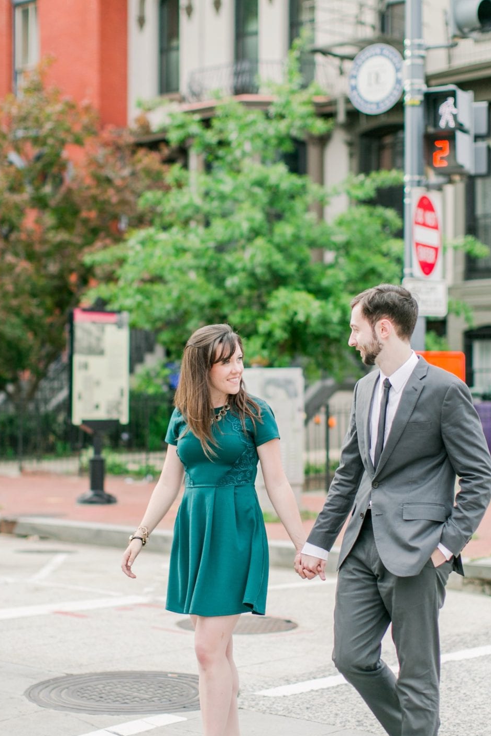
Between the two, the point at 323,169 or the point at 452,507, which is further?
the point at 323,169

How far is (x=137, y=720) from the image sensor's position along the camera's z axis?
5.77 m

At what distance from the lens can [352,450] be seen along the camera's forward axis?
14.9ft

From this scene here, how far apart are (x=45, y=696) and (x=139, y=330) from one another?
2114cm

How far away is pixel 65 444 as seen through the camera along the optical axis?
23.5 metres

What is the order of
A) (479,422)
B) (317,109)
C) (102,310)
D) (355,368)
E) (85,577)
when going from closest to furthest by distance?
1. (479,422)
2. (85,577)
3. (102,310)
4. (355,368)
5. (317,109)

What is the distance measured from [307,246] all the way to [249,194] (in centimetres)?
116

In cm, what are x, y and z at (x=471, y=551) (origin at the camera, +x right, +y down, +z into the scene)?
(216, 176, 1096)

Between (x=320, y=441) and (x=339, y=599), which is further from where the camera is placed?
(x=320, y=441)

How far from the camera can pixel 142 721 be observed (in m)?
5.75

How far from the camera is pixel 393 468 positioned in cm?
426

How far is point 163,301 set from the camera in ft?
56.6

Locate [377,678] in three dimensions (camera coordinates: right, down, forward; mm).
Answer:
(500, 1174, 4331)

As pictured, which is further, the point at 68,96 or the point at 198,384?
the point at 68,96

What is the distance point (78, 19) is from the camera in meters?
28.7

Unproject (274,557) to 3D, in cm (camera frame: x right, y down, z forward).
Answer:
(29, 190, 1151)

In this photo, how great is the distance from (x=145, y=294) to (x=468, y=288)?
793cm

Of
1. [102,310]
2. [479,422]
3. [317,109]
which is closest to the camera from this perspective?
[479,422]

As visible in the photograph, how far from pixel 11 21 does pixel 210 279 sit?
16746mm

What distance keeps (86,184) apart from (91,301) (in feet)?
18.5

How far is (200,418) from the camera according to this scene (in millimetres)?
4554

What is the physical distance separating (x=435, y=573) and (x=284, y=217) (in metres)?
13.5

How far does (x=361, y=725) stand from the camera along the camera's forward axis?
572cm
